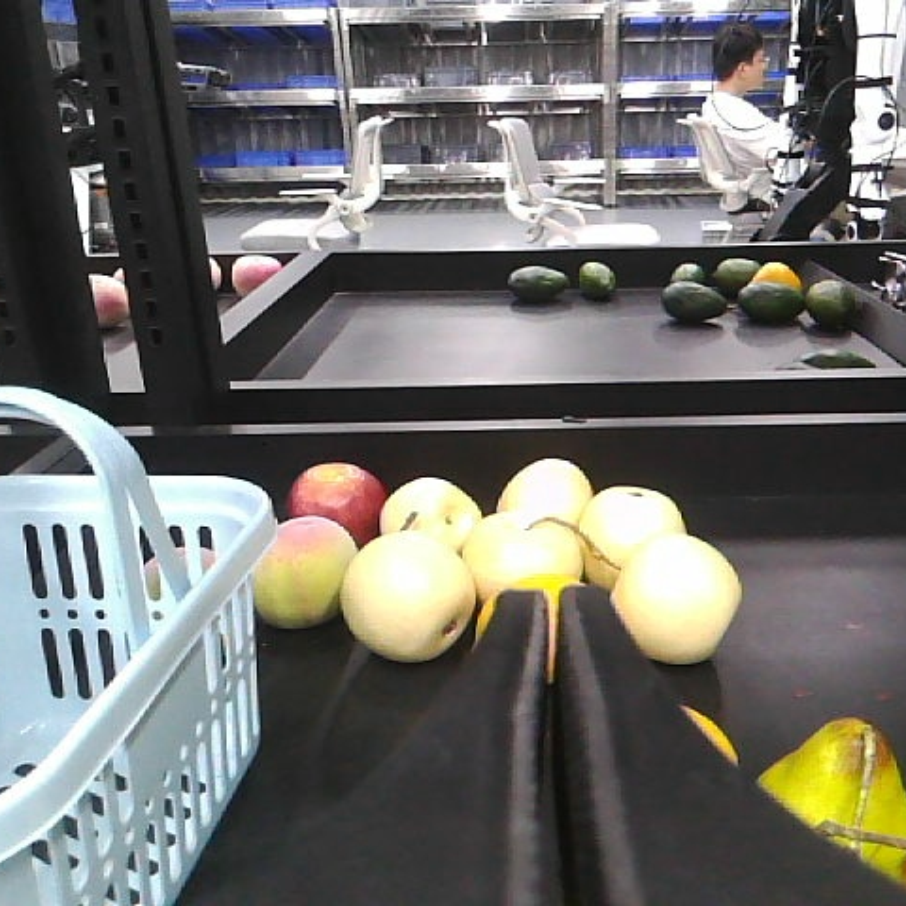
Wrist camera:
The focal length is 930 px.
Operator: If you read the photo like a line of English text, does the pear come after or before the middle?
Robot: After
Operator: Cropping away the half of the image without the pear, which half would be kept, left or right?
Robot: Right
